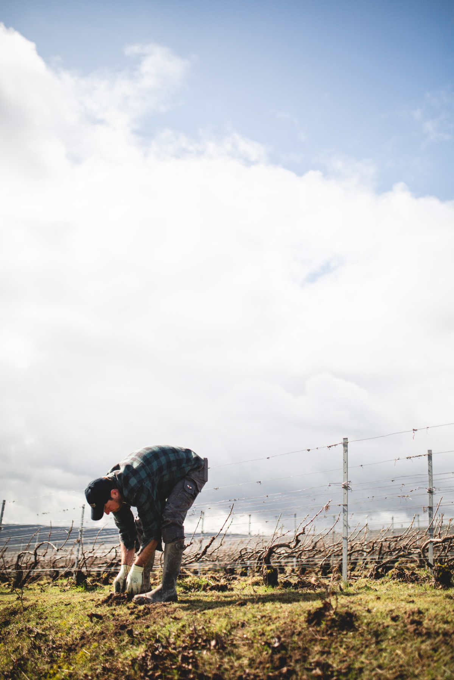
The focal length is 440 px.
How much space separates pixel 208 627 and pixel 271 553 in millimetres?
5127

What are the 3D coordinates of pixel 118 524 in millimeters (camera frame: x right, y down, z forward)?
(-1370, 2339, 5598)

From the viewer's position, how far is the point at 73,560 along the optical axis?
1545cm

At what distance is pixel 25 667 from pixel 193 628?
175 cm

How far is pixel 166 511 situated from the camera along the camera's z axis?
4.96 m

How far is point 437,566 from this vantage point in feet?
19.8

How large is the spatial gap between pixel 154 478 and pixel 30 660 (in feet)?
6.52

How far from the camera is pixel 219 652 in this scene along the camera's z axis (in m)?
3.15

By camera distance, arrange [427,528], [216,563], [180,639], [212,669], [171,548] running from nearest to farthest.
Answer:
[212,669]
[180,639]
[171,548]
[427,528]
[216,563]

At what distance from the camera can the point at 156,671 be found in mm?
3195

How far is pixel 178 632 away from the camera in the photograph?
3.61 meters

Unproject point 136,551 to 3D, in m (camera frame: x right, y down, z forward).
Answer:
(-1.25, 2.92, 6.09)

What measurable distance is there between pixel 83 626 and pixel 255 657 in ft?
7.84

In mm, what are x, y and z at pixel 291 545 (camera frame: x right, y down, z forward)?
(1798, 5732, 12305)

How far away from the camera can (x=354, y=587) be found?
19.5ft

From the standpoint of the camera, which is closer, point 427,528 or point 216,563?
point 427,528

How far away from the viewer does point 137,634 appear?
379 cm

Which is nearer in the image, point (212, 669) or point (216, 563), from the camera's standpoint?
point (212, 669)

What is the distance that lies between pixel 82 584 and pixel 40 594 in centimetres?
74

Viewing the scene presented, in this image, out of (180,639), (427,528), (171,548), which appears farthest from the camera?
(427,528)

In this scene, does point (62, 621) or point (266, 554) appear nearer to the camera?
point (62, 621)

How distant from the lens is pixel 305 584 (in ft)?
20.4

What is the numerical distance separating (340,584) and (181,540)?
2.31 metres
